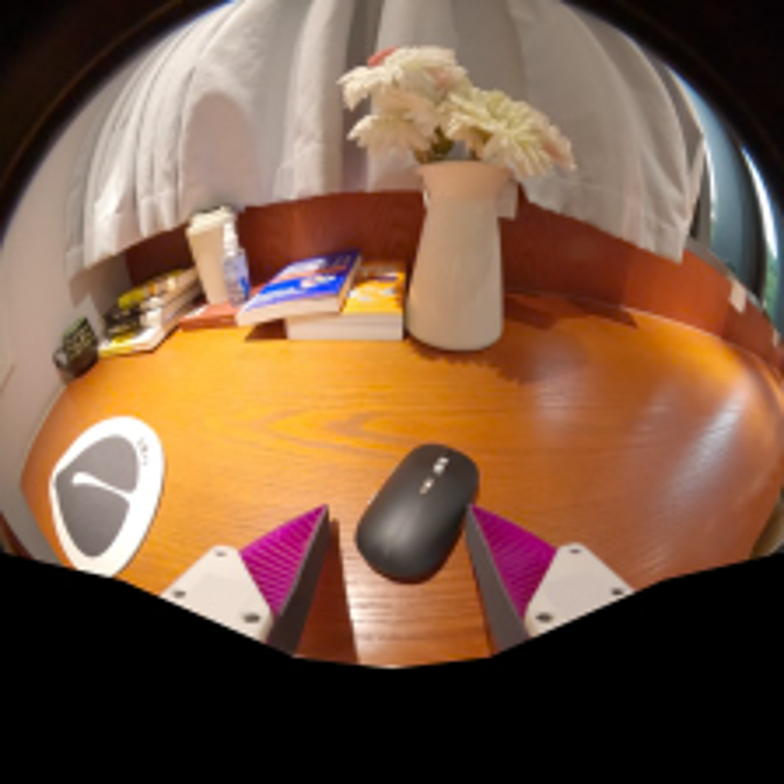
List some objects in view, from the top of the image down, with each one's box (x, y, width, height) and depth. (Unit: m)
1. white flower: [350, 116, 80, 38], 0.215 m
2. white vase: [406, 161, 105, 189], 0.326 m
3. white paper cup: [186, 206, 48, 98], 0.356 m
4. clear pump bottle: [224, 224, 24, 80], 0.385 m
5. blue book: [234, 248, 126, 78], 0.385 m
6. yellow book: [287, 259, 119, 81], 0.365 m
7. yellow book: [116, 266, 84, 46], 0.394 m
8. black computer mouse: [357, 444, 123, 137], 0.166 m

